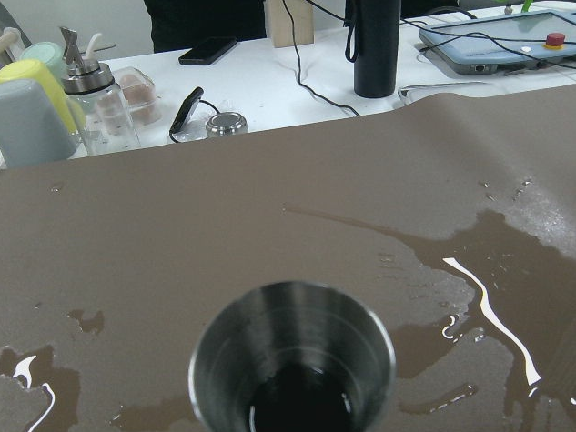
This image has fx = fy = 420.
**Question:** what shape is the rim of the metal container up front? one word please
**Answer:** round

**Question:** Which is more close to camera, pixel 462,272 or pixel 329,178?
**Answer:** Pixel 462,272.

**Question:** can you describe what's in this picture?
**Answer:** a metal cup is close to the camera over a brown surface with wet puddles, with a white table behind it holding bottles, a phone, cables and a device with a red button.

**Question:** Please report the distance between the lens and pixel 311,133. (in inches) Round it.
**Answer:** 17 inches.

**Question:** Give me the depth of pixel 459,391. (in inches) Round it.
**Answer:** 8 inches.

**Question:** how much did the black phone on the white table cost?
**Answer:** can't tell from the photo

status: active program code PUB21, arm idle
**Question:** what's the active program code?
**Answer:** PUB21

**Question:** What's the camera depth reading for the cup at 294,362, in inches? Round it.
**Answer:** 5 inches.

